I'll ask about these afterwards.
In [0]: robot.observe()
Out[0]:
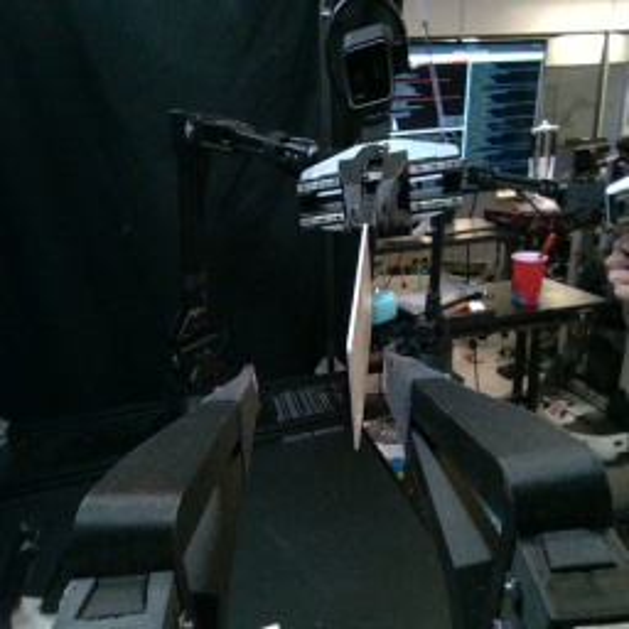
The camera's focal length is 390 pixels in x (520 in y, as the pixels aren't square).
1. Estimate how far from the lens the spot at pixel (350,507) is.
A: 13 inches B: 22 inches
B
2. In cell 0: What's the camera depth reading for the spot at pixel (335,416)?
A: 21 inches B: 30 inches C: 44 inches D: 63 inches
B
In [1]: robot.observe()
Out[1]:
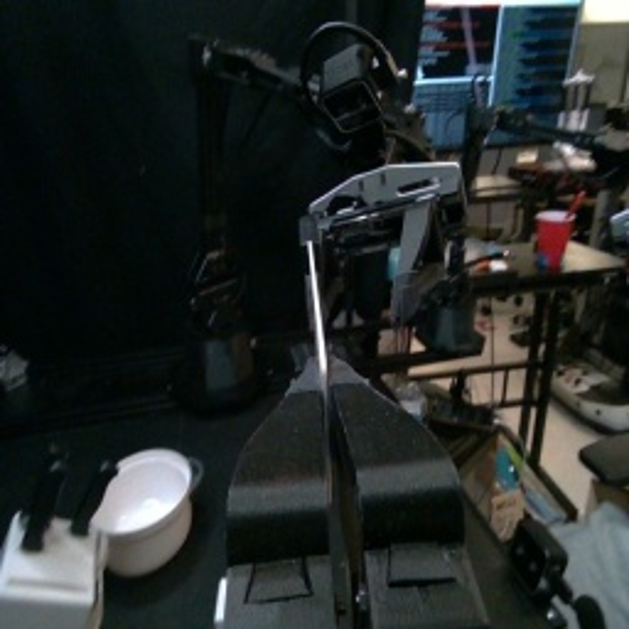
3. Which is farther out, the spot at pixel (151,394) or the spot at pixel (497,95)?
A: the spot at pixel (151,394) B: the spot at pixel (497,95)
B
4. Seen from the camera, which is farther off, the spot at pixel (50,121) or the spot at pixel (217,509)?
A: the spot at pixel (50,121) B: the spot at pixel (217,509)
A
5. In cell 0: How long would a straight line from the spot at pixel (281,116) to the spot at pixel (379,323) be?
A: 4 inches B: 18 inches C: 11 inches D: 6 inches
B
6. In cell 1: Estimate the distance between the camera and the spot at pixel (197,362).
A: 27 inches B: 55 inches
A
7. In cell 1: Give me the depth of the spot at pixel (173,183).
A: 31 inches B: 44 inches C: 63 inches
A
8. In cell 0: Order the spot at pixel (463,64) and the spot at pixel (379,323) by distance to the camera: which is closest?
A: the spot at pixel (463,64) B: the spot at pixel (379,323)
A
